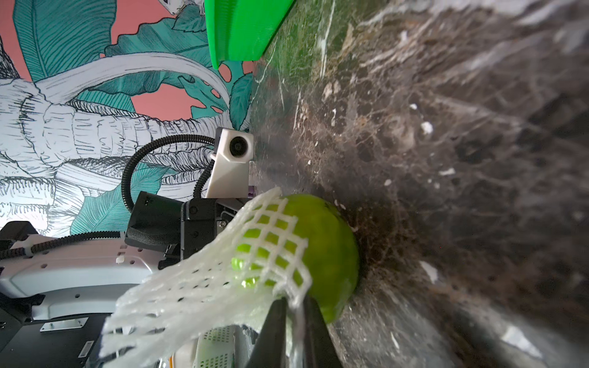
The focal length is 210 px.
* **Wrist image vertical direction from the gripper's centerline for the green basket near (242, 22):** Up.
* **the green basket left/right from fingers:** 0.066 meters left.
* **the green basket approach-axis distance ahead of gripper:** 0.266 meters.
